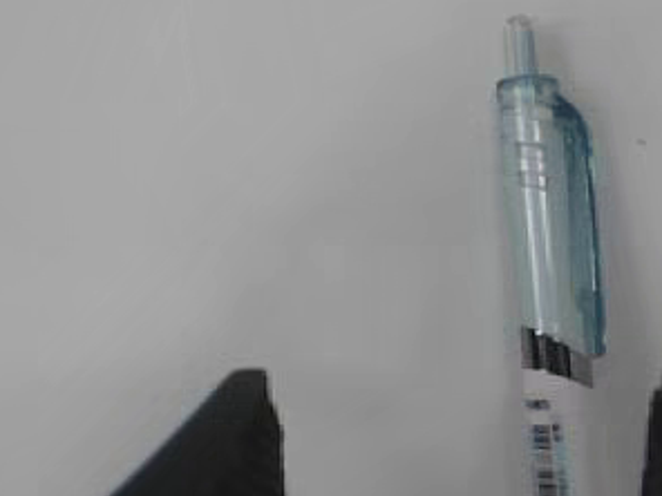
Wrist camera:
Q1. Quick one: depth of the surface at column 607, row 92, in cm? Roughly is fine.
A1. About 19 cm

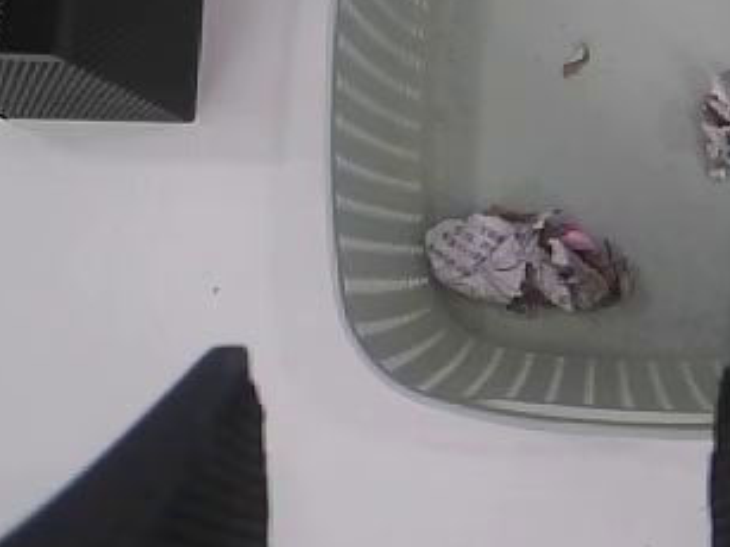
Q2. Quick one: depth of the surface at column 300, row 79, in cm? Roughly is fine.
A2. About 42 cm

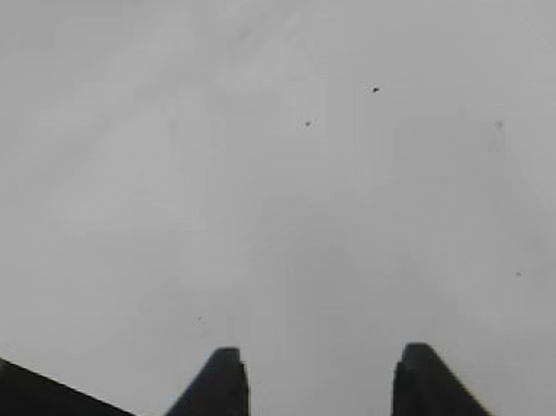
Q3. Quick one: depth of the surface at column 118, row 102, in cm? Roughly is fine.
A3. About 33 cm

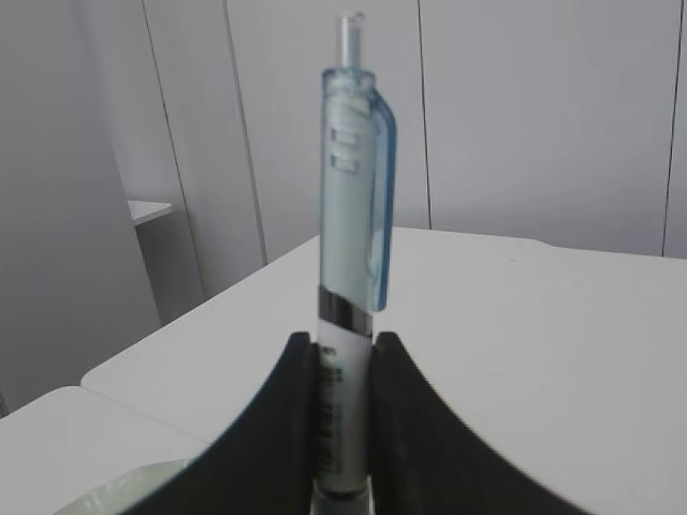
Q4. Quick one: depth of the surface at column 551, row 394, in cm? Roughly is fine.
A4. About 52 cm

